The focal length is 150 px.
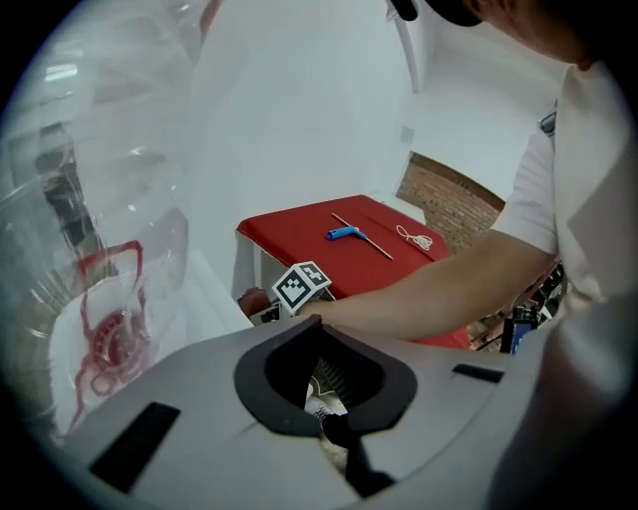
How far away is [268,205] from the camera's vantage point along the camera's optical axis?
1.793ft

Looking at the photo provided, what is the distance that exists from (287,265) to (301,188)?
1.286ft

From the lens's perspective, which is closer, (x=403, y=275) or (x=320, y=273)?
(x=320, y=273)

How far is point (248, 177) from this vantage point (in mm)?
419

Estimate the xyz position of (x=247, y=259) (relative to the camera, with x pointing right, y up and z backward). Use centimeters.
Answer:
(-29.6, -3.1, -59.5)

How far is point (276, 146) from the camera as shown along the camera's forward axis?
43.4 centimetres

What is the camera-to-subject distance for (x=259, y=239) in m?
0.460

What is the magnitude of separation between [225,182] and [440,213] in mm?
2406

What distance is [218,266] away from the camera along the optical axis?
489 mm

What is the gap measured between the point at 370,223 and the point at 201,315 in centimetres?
76.2

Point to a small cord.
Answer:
(418, 238)

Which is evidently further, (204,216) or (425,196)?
(425,196)

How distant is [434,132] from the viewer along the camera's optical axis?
1274mm

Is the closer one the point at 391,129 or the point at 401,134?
the point at 391,129

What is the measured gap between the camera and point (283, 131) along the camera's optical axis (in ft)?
1.373

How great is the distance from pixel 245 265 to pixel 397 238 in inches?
28.02

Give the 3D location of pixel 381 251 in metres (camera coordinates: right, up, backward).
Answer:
(0.238, 0.002, -0.546)

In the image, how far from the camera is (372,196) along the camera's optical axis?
133.8cm
